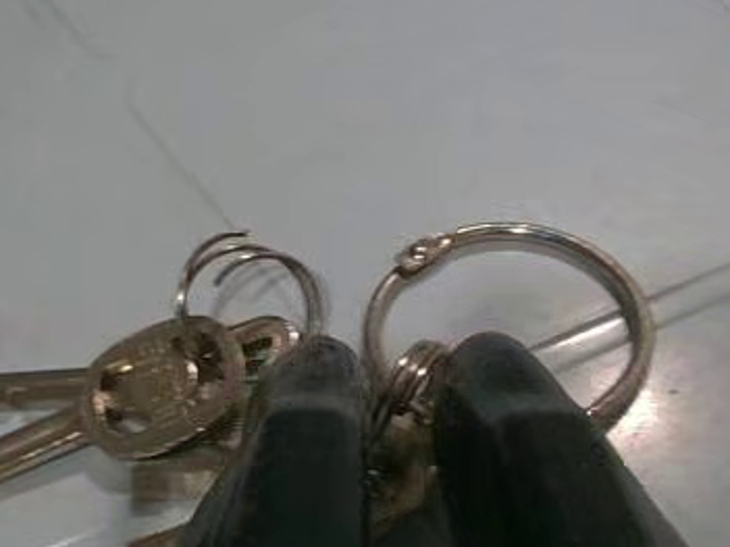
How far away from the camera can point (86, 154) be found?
16.5cm

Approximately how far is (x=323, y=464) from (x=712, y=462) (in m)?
0.055

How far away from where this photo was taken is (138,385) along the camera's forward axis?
0.398ft

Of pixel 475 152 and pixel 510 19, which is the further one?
pixel 510 19

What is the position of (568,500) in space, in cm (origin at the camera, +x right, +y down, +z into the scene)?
(1.6, 1.8, 6.8)

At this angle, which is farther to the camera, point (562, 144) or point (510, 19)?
point (510, 19)

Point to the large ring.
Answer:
[512,302]

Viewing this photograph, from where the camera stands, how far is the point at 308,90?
0.170 m

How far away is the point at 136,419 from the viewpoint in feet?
0.397

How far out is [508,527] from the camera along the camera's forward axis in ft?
0.227

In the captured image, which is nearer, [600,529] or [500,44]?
[600,529]

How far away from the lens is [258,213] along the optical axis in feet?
0.476

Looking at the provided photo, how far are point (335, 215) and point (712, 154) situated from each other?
0.063 metres

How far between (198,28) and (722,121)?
11.2cm

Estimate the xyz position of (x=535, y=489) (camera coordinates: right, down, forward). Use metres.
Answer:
(0.014, 0.018, 0.070)

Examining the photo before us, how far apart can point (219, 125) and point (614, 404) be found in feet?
0.309

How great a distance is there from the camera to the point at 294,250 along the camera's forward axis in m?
0.137

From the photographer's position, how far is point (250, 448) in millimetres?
81
